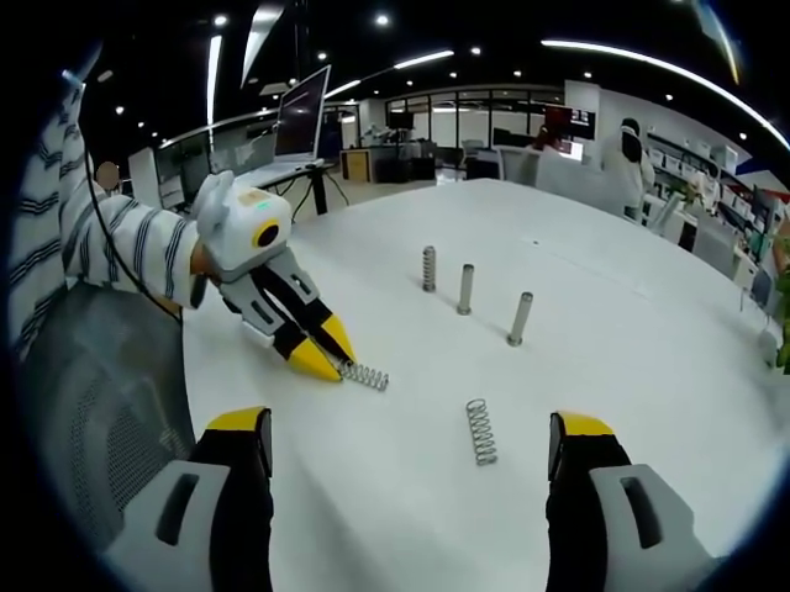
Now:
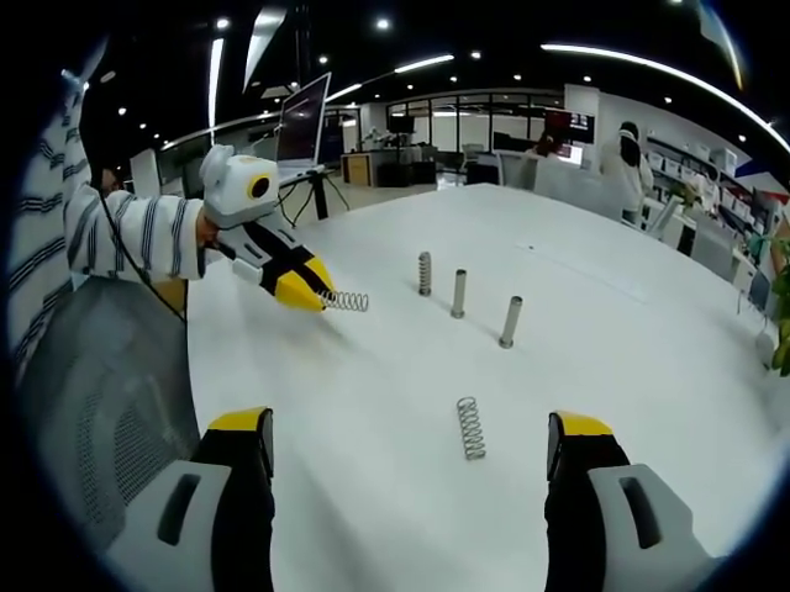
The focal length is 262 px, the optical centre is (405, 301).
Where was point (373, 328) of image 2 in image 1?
[376, 326]
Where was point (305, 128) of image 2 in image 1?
[304, 125]
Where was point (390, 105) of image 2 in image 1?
[389, 101]
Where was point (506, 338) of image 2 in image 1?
[515, 336]
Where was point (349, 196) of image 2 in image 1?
[349, 192]
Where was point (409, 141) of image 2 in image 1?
[408, 137]
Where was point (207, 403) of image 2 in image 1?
[205, 406]
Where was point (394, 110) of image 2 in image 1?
[393, 106]
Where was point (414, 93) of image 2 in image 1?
[413, 89]
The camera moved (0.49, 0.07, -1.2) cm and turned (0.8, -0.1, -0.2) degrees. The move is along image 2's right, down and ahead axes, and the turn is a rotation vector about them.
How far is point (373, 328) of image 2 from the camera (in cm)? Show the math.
In image 1: (376, 326)
Lens distortion: small
With the camera's turn undone = (376, 326) rotated by (-0.8, 0.1, 0.2) degrees = (376, 330)
Shift in x = 376 - 373 = 3 px, too small to triangulate
Depth ≈ 29.4 cm
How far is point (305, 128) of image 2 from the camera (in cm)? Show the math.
In image 1: (304, 125)
Lens distortion: too large to triangulate
Depth ≈ 51.4 cm
